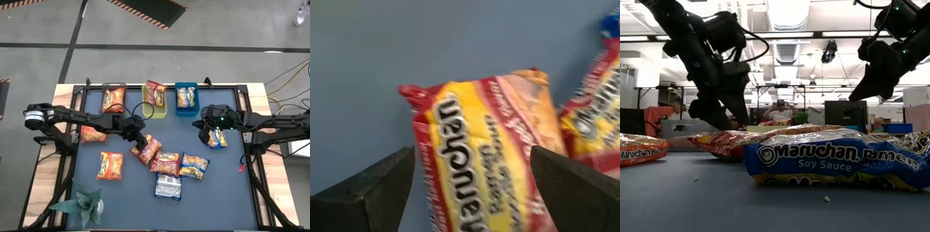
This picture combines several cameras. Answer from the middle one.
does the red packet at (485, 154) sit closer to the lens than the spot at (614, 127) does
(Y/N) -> Y
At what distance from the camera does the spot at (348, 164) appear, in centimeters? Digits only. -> 12.9
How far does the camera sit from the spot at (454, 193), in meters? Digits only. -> 0.108
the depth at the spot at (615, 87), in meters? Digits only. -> 0.162
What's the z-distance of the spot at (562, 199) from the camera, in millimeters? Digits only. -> 81
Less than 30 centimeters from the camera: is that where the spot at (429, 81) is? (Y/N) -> Y
